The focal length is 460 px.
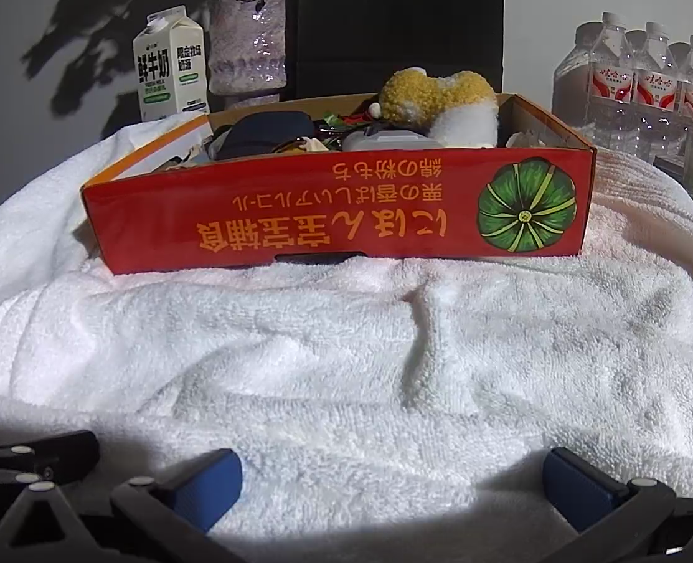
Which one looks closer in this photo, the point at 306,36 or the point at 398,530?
the point at 398,530

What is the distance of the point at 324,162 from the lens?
24.5 cm

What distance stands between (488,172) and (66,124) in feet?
3.153

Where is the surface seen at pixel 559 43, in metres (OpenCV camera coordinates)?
(0.273, -0.333, 0.521)

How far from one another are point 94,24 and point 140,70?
1.158ft

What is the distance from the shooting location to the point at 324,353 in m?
0.197

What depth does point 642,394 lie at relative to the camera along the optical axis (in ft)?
0.512

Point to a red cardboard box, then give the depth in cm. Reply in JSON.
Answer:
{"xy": [340, 213], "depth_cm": 26.3}

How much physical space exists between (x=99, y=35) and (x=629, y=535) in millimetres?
1005

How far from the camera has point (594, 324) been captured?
20.6 cm

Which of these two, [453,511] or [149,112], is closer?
[453,511]

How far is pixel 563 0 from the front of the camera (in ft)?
1.598

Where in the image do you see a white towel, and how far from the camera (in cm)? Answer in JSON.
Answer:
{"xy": [393, 344], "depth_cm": 19.7}

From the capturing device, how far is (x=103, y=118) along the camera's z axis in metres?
0.804

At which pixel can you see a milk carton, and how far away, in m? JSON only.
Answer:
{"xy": [172, 63], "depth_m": 0.524}

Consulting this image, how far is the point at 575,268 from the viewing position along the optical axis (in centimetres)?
25.2

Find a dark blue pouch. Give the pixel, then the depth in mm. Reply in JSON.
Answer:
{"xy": [263, 135], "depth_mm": 340}

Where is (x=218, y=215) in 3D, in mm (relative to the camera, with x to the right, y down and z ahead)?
(-78, -41, 272)

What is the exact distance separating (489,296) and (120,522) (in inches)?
8.03

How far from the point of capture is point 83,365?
213 millimetres

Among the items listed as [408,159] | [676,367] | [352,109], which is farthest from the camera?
[352,109]

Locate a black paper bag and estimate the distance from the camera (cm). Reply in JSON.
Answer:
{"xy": [403, 0], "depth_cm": 47.4}
